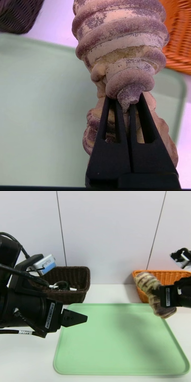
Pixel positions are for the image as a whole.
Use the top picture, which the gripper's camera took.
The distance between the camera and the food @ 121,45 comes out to 0.10 m.
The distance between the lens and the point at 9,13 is 0.29 m.
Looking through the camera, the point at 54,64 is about 0.33 m away.
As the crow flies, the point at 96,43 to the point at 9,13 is 0.26 m.
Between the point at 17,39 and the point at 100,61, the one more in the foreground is the point at 100,61.
